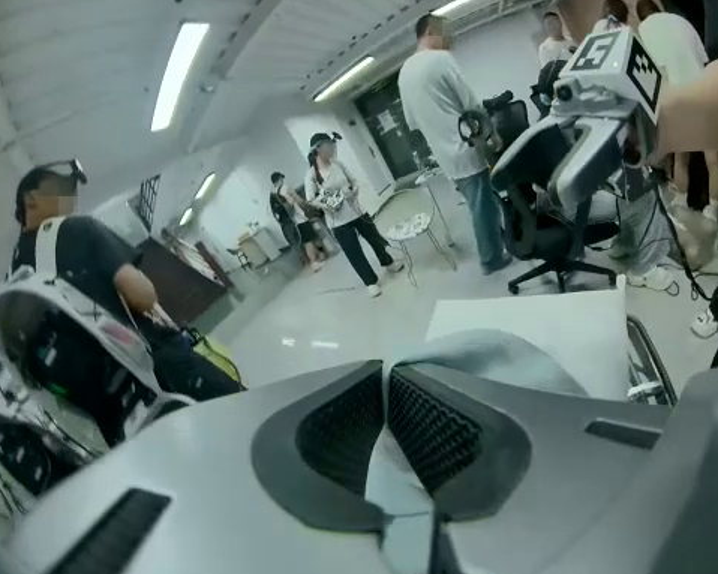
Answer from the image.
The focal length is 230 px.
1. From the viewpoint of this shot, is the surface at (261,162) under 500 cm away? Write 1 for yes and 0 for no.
1
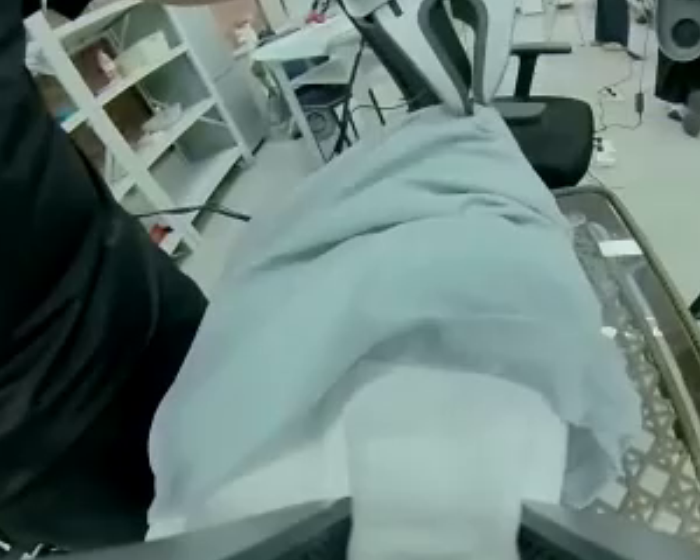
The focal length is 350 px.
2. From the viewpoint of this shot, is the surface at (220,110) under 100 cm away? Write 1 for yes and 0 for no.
0
